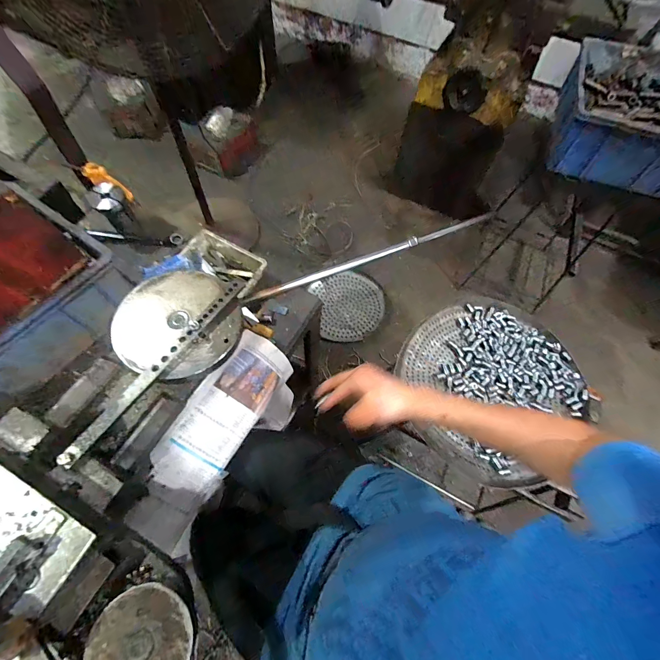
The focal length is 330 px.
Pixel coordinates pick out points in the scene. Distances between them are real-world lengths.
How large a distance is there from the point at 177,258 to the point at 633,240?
2.118 m

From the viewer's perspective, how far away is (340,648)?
0.911ft

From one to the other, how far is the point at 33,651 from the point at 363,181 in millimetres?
1951

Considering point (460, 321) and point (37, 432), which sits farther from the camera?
point (460, 321)

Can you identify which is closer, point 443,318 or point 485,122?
point 443,318

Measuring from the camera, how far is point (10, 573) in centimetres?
30.8

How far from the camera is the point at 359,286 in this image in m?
1.583

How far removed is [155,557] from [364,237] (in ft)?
5.519

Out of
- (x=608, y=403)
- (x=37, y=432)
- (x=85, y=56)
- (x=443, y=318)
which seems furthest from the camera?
(x=85, y=56)

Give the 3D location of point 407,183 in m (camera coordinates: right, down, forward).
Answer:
(0.437, -0.828, 1.848)

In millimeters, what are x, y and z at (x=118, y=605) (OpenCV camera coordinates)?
(-215, 280, 333)

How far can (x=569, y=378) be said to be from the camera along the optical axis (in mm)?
699

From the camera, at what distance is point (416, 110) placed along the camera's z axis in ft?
5.053

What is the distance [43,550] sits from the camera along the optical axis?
1.067 feet

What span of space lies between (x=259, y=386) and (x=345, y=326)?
2.995ft

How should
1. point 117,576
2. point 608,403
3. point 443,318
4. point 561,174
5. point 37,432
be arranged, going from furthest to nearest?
point 608,403
point 561,174
point 443,318
point 37,432
point 117,576

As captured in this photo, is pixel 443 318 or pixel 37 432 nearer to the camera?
pixel 37 432

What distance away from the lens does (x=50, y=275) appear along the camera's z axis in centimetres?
51.8

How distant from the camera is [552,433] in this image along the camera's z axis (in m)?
0.355

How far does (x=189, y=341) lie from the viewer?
0.489 meters

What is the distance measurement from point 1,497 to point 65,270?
0.340m

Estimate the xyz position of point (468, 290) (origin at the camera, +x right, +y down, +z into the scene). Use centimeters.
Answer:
(70.0, -19.8, 165.9)

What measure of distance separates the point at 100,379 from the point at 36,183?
681 millimetres
